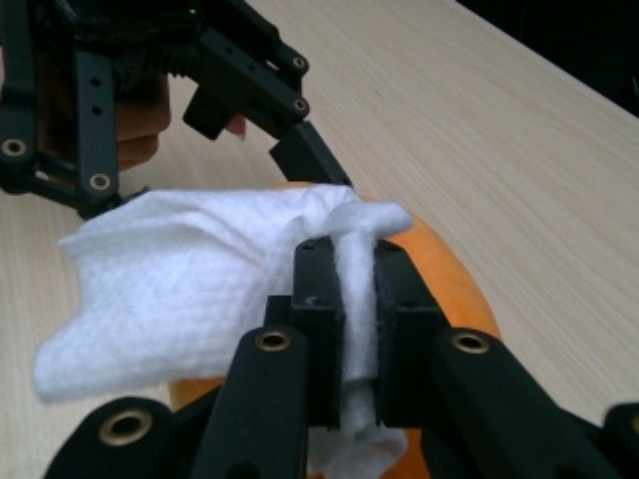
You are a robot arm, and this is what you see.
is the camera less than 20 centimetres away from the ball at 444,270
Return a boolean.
True
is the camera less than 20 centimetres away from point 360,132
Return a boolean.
False
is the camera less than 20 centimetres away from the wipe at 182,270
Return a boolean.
True
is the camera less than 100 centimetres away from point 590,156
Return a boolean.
True
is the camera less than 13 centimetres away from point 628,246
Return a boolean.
False
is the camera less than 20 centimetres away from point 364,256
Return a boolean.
True
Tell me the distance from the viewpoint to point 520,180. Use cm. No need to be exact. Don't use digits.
Thirty-six centimetres
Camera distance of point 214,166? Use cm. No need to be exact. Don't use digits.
Thirty-one centimetres
